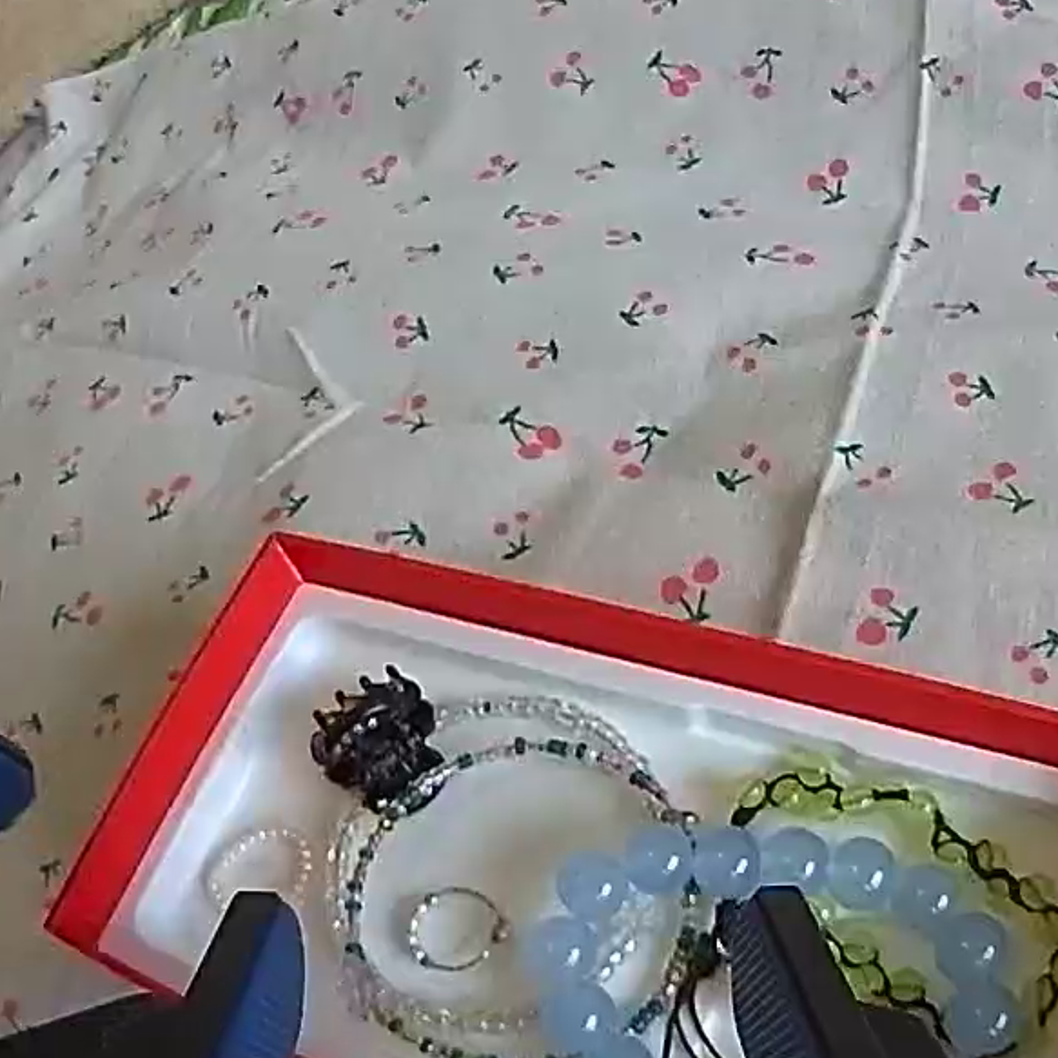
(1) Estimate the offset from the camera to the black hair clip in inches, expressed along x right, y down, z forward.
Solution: (-1.0, 0.7, 7.9)
